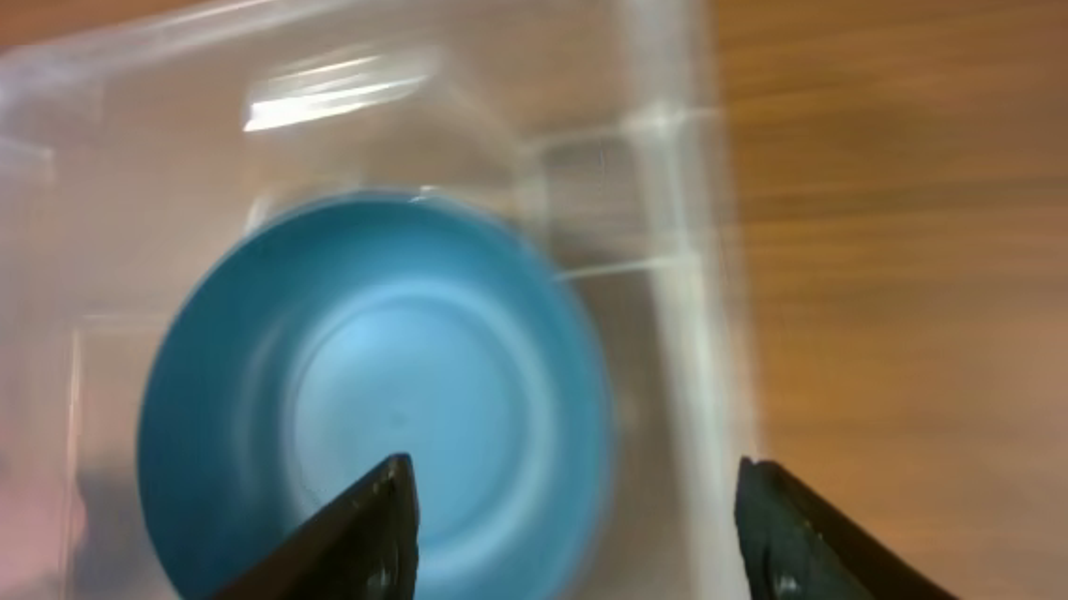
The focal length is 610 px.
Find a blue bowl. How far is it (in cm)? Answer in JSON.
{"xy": [374, 392], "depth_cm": 31.3}
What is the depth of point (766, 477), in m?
0.08
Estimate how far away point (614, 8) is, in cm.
33.9
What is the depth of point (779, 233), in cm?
29.8
